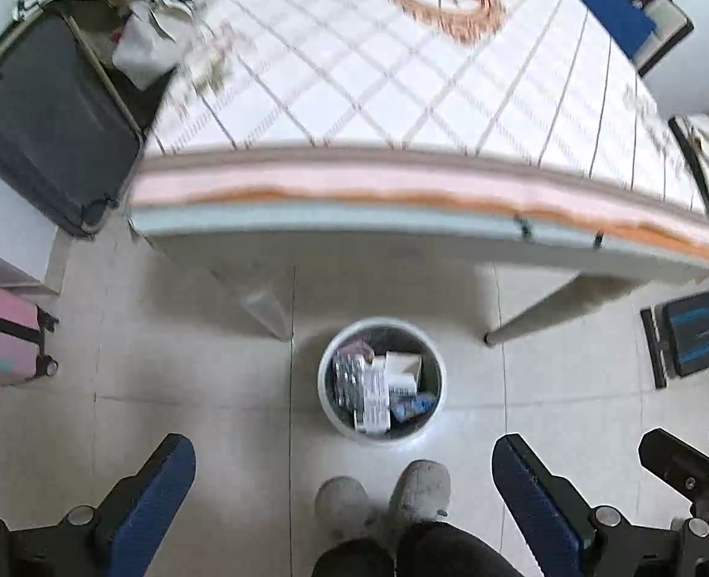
Say the depth of the surface at (396, 91). Round it.
=> Somewhere near 37 centimetres.
I'd like the distance from the camera to the surface at (88, 117). Round it.
=> 81 centimetres.
Depth estimate for the surface at (211, 161), please. Round it.
=> It's about 31 centimetres away.
Is the surface at (592, 460) less than 160 centimetres away from where the picture was taken? Yes or no?
=> Yes
